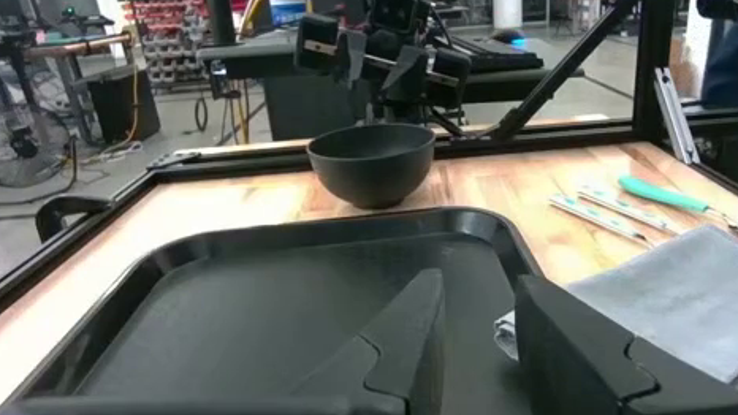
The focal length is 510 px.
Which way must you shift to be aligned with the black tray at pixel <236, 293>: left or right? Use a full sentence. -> To bring the tool in line with the black tray at pixel <236, 293>, nudge it left.
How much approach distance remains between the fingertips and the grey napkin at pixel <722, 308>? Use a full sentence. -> In the gripper's forward direction, the gap from the tips to the grey napkin at pixel <722, 308> measures 214 mm.
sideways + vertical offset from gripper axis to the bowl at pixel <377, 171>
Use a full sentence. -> To line the gripper up with the bowl at pixel <377, 171> in its own frame, it should move 71 mm left and 101 mm down.
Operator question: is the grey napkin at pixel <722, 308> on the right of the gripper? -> yes
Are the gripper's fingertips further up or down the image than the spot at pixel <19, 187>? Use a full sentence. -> In the image, the gripper's fingertips appear further down.
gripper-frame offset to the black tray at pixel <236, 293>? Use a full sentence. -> In the end effector's own frame, reaching the black tray at pixel <236, 293> takes a move of 186 mm left, 175 mm down and 301 mm forward.
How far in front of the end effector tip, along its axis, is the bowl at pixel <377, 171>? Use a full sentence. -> For the fingertips to be even with the bowl at pixel <377, 171>, the arm must advance 430 mm.
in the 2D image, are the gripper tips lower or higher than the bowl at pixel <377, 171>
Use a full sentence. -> In the 2D image, the gripper tips appear lower than the bowl at pixel <377, 171>.
